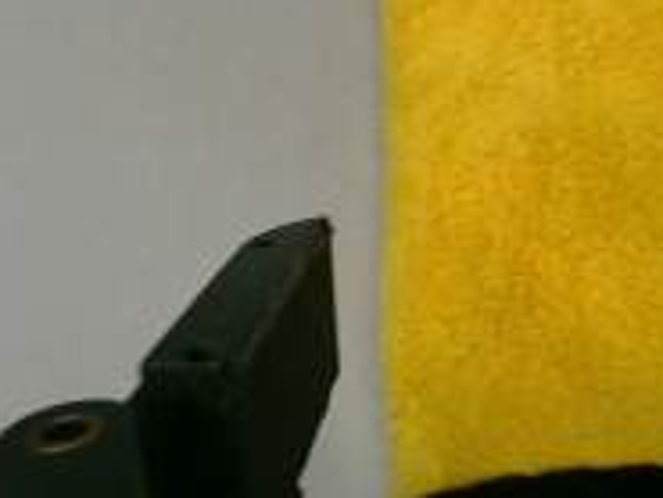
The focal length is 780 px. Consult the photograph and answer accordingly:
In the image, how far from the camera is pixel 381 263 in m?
0.17

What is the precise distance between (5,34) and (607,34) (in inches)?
6.45

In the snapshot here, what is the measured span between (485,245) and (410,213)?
0.71 inches

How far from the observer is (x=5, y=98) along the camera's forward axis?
0.22m

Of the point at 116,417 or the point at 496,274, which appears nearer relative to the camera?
the point at 116,417

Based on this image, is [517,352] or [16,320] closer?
[517,352]

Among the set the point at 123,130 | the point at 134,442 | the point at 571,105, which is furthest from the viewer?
the point at 123,130

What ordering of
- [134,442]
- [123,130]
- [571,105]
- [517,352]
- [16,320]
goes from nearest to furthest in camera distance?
[134,442], [517,352], [571,105], [16,320], [123,130]

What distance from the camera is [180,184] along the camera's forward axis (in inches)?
7.49

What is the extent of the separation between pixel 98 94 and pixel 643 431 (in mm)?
157

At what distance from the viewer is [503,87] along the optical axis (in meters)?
0.16

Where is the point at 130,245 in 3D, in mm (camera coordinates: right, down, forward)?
(-43, -1, 184)

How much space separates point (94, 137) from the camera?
205 mm

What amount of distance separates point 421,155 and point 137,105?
82 mm

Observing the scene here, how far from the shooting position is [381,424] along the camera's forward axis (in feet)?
0.48

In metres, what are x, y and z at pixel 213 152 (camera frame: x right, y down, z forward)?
(-0.027, -0.023, 0.193)

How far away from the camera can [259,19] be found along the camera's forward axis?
0.697 ft

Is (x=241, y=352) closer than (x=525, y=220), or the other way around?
(x=241, y=352)

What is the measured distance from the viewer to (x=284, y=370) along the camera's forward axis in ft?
0.27

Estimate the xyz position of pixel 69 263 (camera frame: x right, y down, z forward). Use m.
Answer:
(-0.056, 0.003, 0.186)

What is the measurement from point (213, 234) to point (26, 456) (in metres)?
0.11

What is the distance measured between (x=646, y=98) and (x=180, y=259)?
0.345ft

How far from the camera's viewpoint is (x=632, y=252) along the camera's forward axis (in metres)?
0.14
